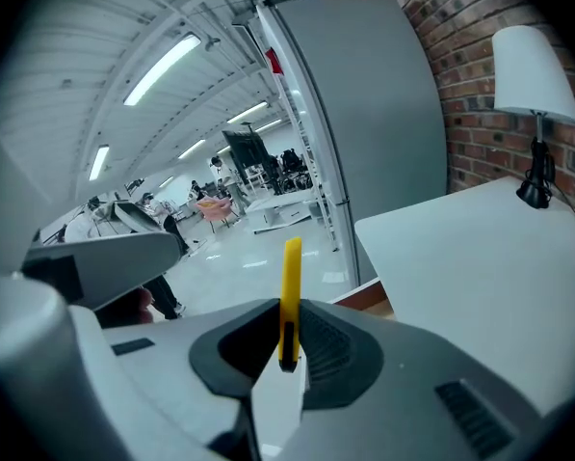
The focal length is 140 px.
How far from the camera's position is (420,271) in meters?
0.142

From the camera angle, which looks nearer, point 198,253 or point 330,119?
point 330,119

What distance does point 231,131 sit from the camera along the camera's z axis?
201.3 centimetres

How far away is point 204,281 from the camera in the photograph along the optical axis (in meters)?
1.651

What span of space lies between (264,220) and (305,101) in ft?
5.958

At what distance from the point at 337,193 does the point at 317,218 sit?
34.53 inches

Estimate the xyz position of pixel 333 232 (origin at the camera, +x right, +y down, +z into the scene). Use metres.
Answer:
(0.407, 0.021, 1.243)

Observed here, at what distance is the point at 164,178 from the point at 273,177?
10.344 feet

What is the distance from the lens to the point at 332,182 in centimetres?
49.3

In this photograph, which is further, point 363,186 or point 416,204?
point 363,186

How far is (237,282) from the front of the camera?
1.433 m

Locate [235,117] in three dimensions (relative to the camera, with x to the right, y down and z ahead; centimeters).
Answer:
(-137.2, -294.4, 311.7)

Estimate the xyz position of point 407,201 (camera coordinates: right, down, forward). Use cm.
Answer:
(49.7, -12.2, 49.0)

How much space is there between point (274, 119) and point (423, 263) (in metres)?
4.630

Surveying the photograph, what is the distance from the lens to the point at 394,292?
0.139 metres

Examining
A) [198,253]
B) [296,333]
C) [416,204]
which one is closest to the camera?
[296,333]

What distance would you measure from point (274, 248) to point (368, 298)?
4.749 ft

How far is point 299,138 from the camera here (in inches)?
35.65

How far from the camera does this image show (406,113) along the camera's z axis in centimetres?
32.9

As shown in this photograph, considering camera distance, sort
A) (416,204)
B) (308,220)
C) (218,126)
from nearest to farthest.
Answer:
(416,204) < (308,220) < (218,126)

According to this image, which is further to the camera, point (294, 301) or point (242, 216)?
point (242, 216)

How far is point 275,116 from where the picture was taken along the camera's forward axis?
3.416 m

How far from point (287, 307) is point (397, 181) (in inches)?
23.67
